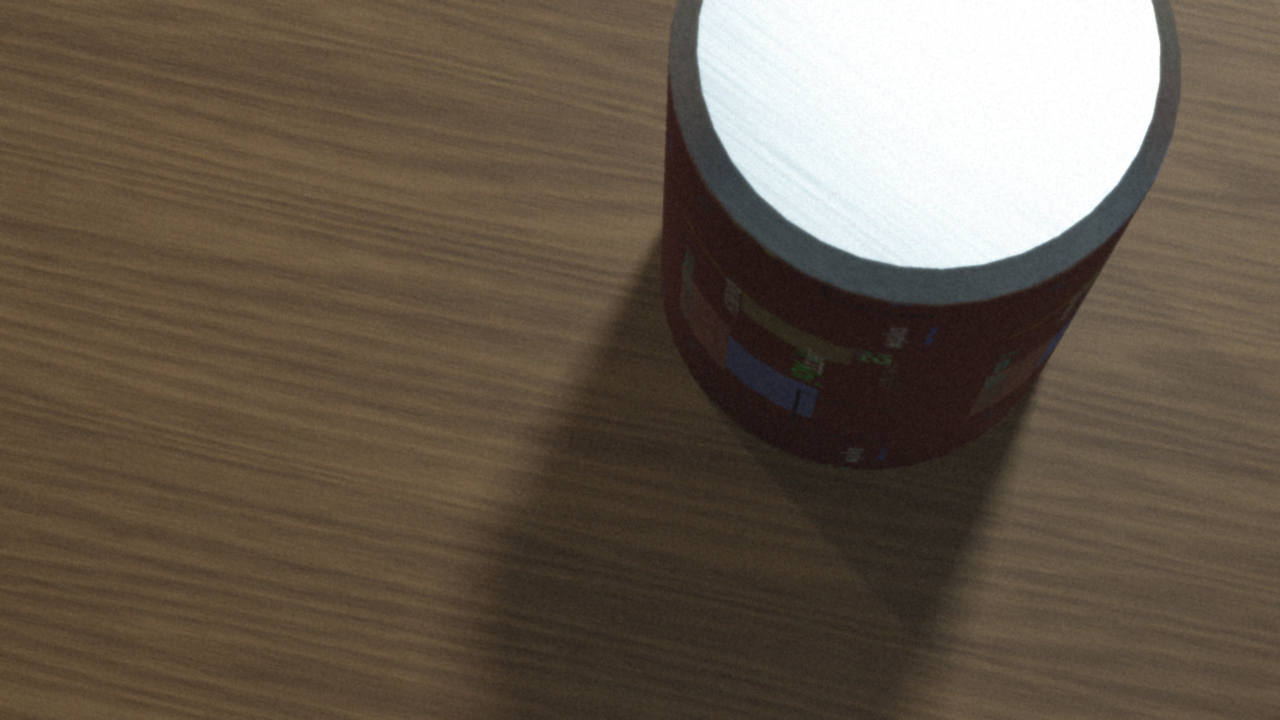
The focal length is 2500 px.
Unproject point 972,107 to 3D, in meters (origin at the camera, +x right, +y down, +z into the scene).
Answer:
(0.047, -0.036, 0.355)

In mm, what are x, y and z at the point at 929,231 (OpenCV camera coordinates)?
(40, -18, 350)

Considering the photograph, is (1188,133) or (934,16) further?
(1188,133)

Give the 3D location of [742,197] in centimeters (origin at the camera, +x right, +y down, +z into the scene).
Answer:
(1.4, -2.3, 35.3)

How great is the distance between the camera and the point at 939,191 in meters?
0.352

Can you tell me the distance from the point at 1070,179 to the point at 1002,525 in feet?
0.372

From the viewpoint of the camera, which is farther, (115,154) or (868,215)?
(115,154)

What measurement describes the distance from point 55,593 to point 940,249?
185 mm

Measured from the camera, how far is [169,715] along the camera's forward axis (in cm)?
44.1

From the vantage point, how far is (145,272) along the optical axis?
46.3 cm

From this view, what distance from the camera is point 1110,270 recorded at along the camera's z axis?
464mm

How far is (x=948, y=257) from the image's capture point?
349 mm

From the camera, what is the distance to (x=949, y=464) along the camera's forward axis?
0.454m

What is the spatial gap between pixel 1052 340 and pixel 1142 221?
6.8 centimetres

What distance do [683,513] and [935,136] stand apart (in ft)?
0.391

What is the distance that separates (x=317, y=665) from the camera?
44.4 centimetres

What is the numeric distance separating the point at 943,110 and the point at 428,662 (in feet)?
0.490

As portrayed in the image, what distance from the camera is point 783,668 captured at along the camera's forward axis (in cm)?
44.4

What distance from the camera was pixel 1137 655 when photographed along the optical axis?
0.445 metres

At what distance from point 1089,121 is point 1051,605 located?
12.1 centimetres
